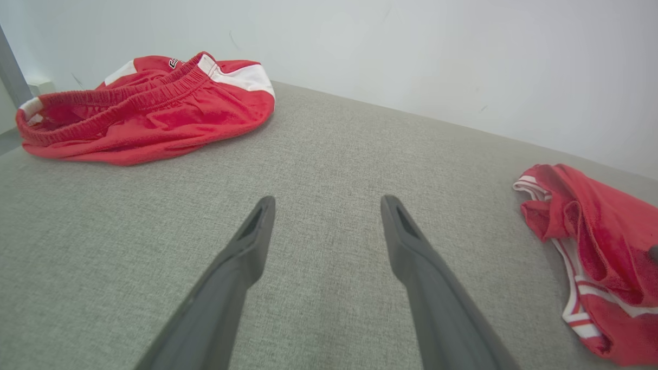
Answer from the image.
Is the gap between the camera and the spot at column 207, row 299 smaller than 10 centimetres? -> Yes
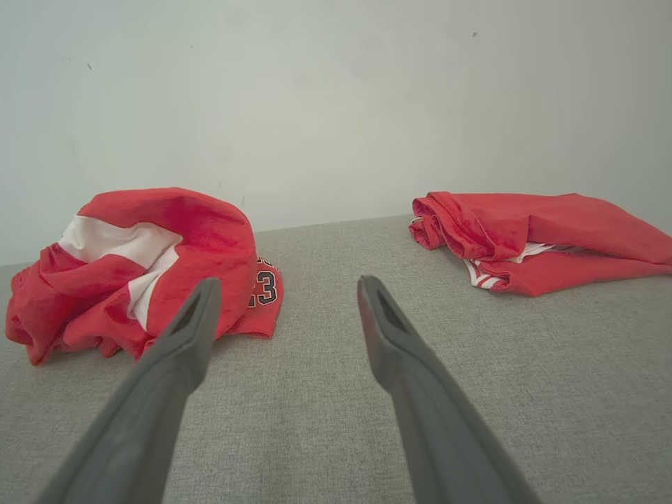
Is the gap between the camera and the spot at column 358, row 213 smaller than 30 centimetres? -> No
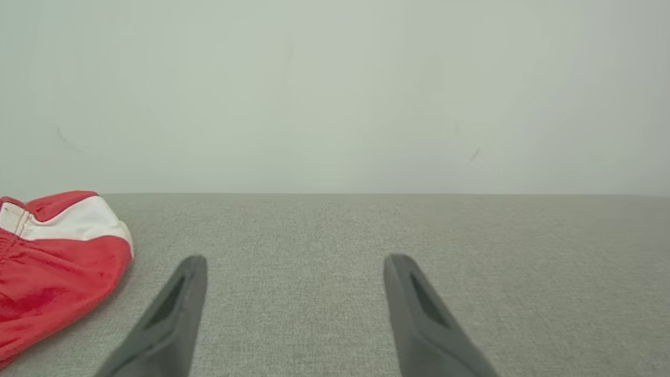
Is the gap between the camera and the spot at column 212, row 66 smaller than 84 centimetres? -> Yes
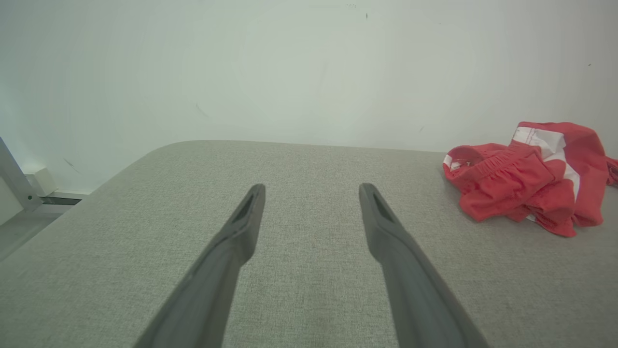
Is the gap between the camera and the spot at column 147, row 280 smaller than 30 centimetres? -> Yes
